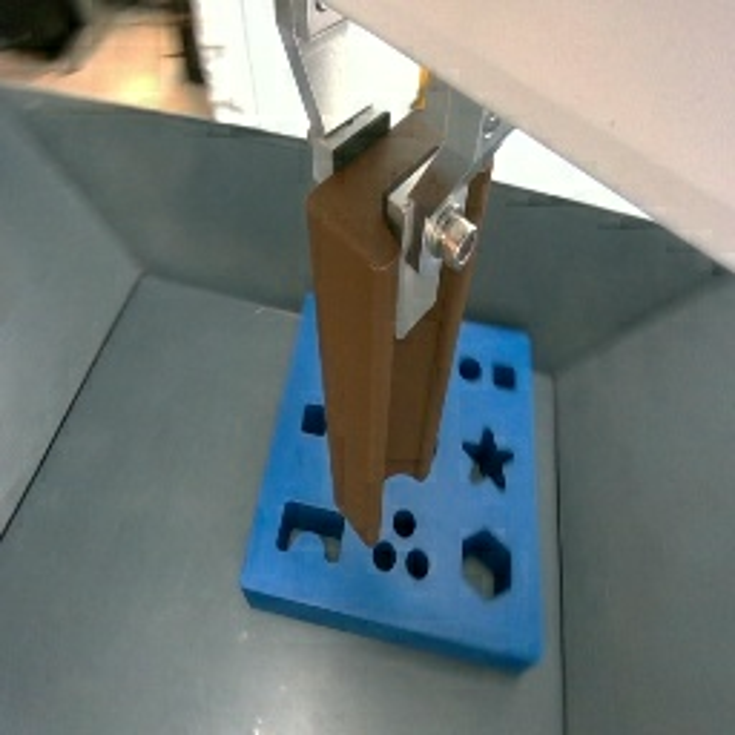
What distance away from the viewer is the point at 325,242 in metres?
0.125

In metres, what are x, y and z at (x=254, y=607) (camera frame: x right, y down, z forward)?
(-0.088, 0.151, 0.373)

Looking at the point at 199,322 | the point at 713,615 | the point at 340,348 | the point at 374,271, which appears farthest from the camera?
the point at 199,322

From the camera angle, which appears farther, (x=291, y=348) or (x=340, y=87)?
(x=291, y=348)

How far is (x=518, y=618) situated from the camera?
0.334m

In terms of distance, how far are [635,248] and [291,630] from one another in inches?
15.40

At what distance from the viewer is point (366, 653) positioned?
0.366 m

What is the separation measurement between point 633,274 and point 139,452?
486 millimetres

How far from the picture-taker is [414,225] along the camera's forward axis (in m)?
0.116

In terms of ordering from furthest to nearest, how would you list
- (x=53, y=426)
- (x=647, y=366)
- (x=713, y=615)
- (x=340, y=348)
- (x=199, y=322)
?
(x=199, y=322), (x=53, y=426), (x=647, y=366), (x=713, y=615), (x=340, y=348)

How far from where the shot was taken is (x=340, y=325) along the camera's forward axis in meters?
0.139

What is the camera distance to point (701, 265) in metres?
0.385

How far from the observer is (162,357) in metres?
0.486

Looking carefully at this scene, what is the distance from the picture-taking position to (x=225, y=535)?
405 millimetres

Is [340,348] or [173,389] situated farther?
[173,389]

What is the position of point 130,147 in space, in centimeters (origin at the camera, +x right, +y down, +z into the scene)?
(-22.9, -16.5, 44.5)

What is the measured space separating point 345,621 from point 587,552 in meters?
0.213

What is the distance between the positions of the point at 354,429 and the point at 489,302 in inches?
13.27

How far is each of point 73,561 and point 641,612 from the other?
18.47 inches

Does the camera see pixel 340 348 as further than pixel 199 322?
No

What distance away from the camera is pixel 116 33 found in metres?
1.683

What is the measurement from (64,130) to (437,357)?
45.7cm

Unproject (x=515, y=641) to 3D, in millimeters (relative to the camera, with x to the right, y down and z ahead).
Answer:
(115, 151, 327)
